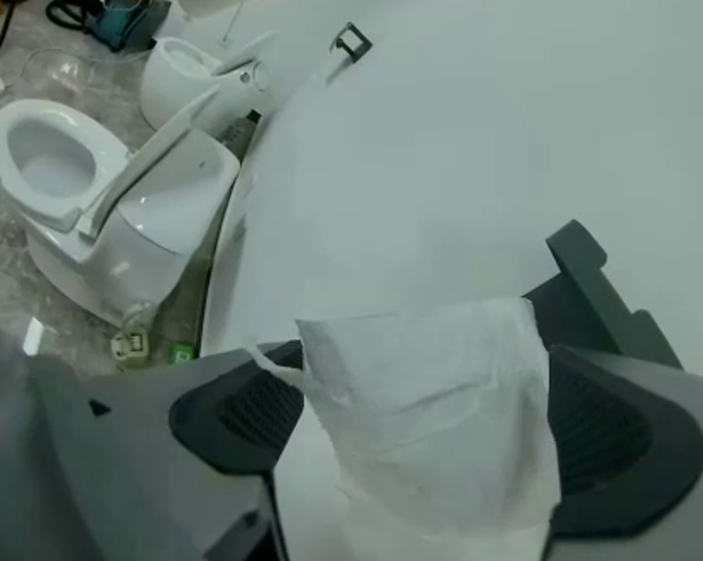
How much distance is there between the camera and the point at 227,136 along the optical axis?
3.636 ft

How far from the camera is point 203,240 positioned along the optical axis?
1.100 meters

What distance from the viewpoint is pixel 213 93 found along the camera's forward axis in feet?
1.411

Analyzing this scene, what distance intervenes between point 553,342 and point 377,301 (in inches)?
8.20

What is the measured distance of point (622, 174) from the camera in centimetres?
13.2

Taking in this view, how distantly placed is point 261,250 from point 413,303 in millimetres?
511

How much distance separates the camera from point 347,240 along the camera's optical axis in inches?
16.32

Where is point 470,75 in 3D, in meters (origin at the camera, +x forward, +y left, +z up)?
(0.298, -0.183, 0.334)

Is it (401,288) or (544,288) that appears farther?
(401,288)

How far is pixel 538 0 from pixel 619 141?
0.400 meters

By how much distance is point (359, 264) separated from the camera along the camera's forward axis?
1.237ft

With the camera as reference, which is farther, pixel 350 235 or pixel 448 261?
pixel 350 235

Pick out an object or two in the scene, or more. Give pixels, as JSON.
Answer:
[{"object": "roll", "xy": [430, 441]}]

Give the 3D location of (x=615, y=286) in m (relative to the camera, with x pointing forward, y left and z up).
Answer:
(0.136, -0.203, -0.017)

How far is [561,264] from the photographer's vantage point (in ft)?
0.360

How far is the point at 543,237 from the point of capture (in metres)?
0.190

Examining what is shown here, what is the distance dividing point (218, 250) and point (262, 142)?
58.6cm
